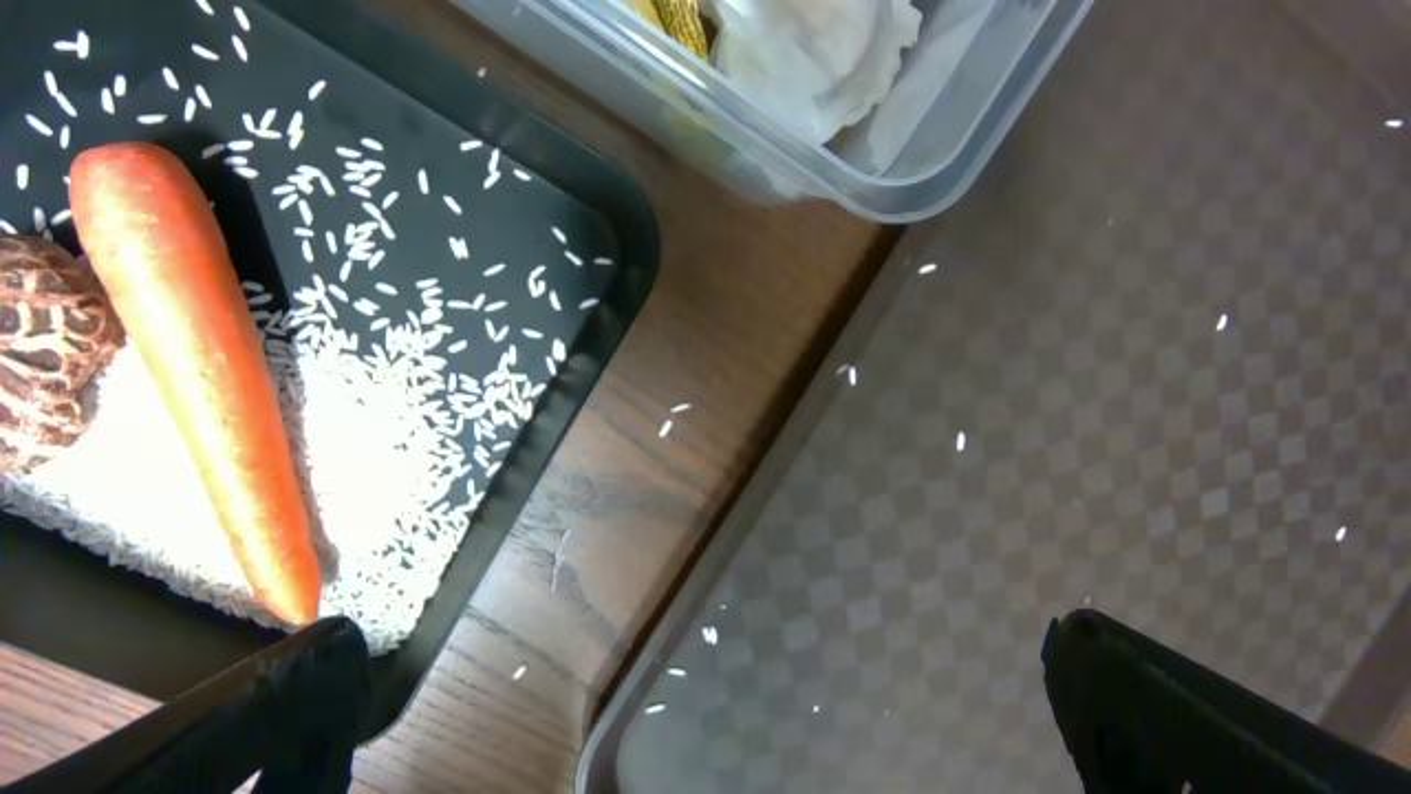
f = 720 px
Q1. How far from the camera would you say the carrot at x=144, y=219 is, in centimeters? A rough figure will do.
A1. 18 cm.

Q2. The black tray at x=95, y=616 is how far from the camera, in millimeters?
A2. 206 mm.

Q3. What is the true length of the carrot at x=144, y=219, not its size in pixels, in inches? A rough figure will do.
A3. 5 in.

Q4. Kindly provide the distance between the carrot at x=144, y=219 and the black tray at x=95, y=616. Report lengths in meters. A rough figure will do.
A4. 0.12 m.

